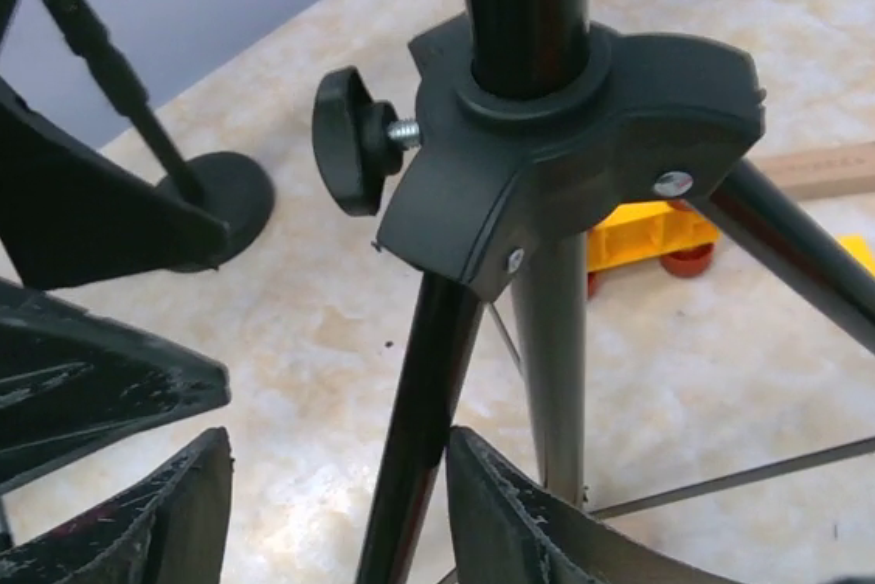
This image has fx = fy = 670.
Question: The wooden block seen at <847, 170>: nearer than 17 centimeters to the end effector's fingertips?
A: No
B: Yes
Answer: A

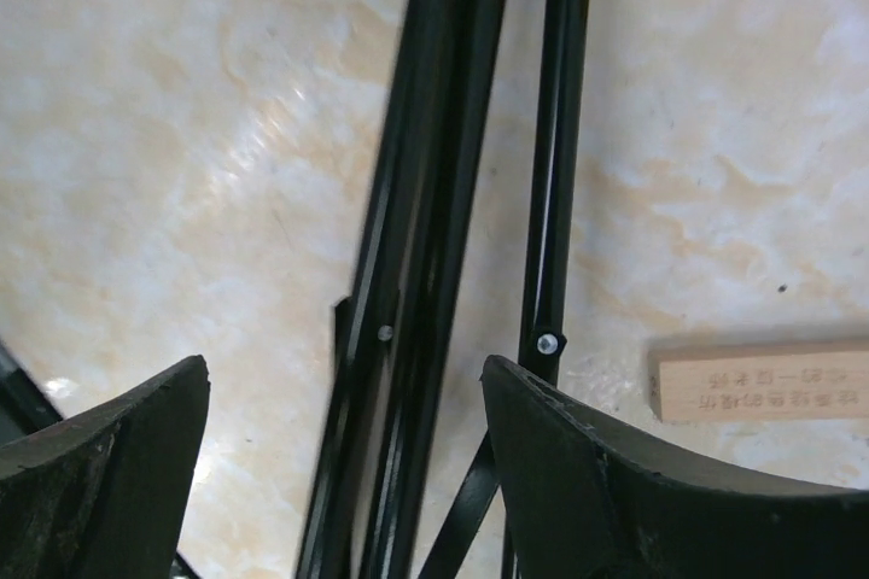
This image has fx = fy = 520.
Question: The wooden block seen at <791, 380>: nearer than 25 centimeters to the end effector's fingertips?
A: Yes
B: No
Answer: A

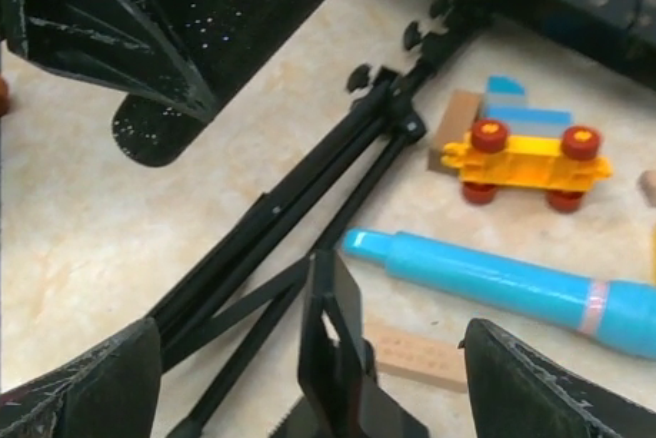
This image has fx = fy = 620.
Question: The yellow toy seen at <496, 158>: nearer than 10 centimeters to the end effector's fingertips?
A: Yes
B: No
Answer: B

